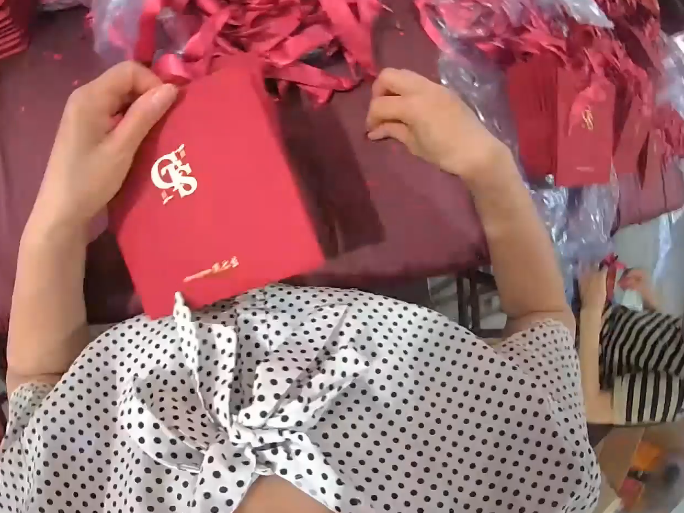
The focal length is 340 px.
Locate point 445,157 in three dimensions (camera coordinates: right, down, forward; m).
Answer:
(0.088, -0.081, 0.263)

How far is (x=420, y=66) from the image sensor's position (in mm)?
369

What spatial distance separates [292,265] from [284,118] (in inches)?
6.60

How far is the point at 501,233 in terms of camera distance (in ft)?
0.928

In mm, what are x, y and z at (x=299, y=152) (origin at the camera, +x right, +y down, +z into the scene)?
(-39, -97, 303)

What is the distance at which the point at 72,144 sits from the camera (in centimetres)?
13.5

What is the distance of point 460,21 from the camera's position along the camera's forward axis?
33.2 cm

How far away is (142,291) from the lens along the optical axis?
0.212 metres

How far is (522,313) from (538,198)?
182 mm

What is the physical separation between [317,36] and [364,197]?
16.2 cm

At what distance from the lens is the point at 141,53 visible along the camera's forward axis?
190 mm

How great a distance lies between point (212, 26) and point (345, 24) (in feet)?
0.398

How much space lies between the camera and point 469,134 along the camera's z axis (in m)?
0.250

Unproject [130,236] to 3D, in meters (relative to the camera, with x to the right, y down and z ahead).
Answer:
(-0.144, -0.012, 0.197)

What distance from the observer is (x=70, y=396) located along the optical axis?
143 mm

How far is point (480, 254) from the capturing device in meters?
0.367

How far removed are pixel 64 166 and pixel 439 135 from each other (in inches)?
10.59
